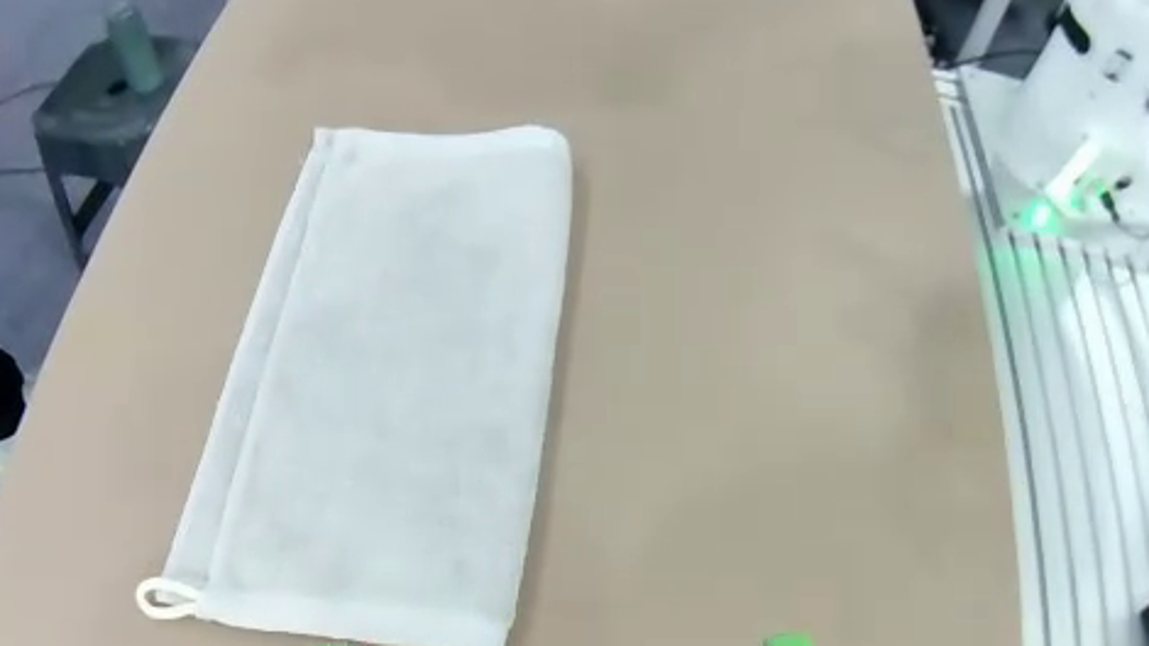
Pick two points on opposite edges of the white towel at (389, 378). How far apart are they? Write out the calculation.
Real size ≈ 19.0 cm
Edges: (234, 357), (551, 400)
Size in pixels = √((551 − 234)² + (400 − 357)²) = 320 px
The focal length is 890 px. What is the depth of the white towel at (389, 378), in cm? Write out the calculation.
Distance = focal length × real size / size in pixels = 890 × 19.0 / 320 = 52.8 cm
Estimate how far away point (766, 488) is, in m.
0.480
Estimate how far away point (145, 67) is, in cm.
122.6
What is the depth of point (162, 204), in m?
0.557
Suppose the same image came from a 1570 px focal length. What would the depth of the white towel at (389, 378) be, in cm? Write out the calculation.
Distance = focal length × real size / size in pixels = 1570 × 19.0 / 320 = 93.2 cm
